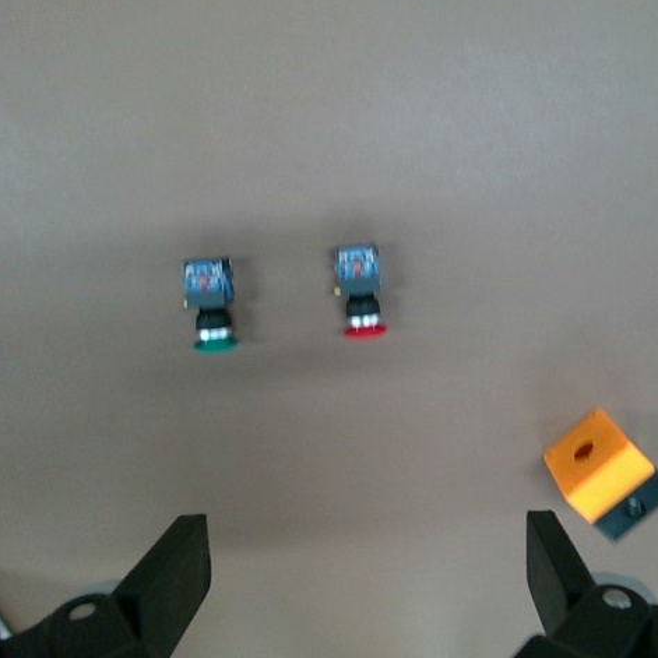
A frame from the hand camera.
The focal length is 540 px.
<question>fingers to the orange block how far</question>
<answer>34.3 centimetres</answer>
